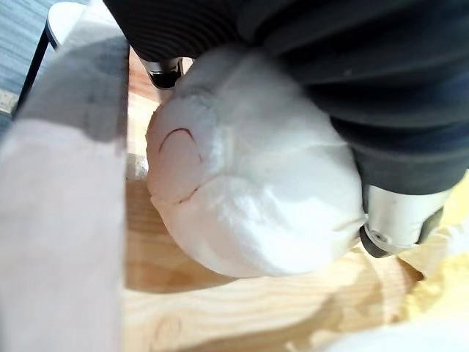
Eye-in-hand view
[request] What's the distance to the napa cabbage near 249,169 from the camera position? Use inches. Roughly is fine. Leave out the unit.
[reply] 3
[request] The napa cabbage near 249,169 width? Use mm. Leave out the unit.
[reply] 83
